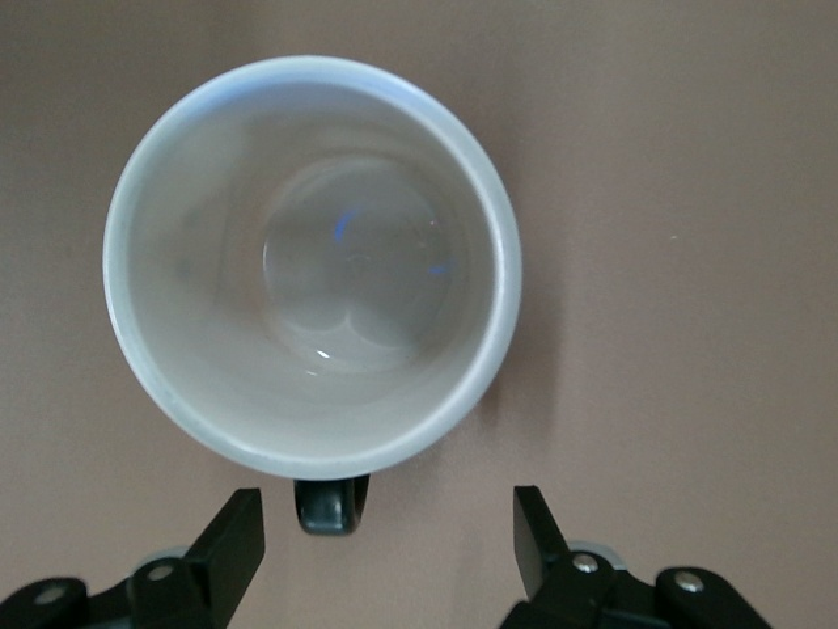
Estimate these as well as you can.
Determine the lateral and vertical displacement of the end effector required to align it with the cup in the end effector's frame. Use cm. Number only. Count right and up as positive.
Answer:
[-3.2, 7.9]
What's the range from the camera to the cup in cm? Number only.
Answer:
19.9
